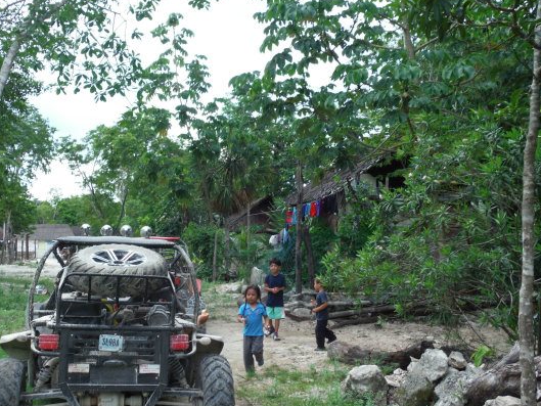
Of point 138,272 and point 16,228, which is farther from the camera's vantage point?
point 16,228

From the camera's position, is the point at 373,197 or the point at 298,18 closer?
the point at 298,18

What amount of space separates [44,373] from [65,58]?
11218 mm

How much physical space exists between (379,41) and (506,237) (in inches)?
218

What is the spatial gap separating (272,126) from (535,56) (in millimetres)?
20585

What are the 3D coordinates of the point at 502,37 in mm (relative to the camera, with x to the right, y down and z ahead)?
(2821, -2022, 7767)

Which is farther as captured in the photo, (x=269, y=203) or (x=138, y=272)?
(x=269, y=203)

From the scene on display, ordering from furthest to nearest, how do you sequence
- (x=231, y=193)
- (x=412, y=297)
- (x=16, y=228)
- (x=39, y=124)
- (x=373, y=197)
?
(x=16, y=228) → (x=39, y=124) → (x=231, y=193) → (x=373, y=197) → (x=412, y=297)

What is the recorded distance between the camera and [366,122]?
420 inches

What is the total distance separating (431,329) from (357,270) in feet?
10.7

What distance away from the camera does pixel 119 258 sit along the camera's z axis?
19.3 ft

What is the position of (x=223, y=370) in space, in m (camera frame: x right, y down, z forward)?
(-0.42, 1.50, 5.55)

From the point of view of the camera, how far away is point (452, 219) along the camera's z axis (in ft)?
26.8

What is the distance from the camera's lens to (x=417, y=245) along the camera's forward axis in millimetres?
8541

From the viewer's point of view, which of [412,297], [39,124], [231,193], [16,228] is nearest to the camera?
[412,297]

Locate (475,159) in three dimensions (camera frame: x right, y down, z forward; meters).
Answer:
(2.42, -0.52, 7.56)

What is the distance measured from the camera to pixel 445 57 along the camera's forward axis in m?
7.72

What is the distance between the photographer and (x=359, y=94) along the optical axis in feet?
31.2

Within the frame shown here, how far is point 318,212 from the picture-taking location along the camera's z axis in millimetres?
21805

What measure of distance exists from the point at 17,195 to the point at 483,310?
142 ft

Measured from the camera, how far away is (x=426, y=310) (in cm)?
1125

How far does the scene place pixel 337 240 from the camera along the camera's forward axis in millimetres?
18199

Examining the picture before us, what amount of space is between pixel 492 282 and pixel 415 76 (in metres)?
2.74
